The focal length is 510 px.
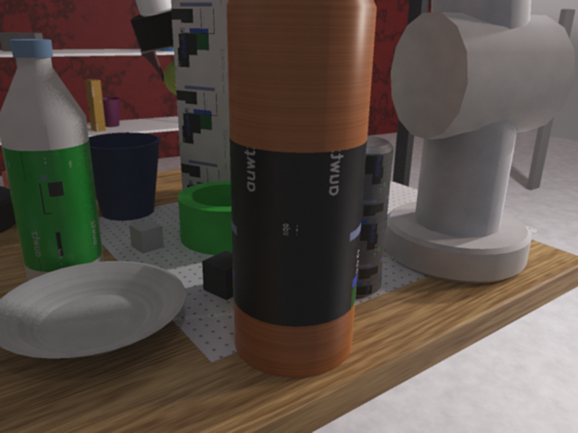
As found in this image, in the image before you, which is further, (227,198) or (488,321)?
(227,198)

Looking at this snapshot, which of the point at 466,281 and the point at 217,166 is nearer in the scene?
the point at 466,281

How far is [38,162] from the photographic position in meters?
0.41

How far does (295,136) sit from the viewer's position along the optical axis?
0.28 metres

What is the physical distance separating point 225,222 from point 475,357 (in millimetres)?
1348

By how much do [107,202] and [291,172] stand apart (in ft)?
1.21

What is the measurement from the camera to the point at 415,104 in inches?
18.42

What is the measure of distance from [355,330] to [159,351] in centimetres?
14.9

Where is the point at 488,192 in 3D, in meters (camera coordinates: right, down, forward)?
(0.185, -0.022, 0.471)

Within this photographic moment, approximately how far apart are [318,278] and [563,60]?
30.4 cm

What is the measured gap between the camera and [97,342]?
0.37m

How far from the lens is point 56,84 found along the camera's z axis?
1.376 feet

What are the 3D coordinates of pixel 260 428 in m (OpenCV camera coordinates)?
(-0.017, 0.126, 0.304)

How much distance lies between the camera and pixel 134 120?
2.14 m

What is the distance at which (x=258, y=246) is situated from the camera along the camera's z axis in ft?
1.04

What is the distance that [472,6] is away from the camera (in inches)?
16.75

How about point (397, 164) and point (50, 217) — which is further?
point (397, 164)

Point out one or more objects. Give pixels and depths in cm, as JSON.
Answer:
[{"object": "cube", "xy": [147, 236], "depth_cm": 51.8}, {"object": "cup", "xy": [125, 174], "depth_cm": 57.7}, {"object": "bottle", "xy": [48, 165], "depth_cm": 41.8}, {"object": "plate", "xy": [88, 309], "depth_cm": 41.2}]
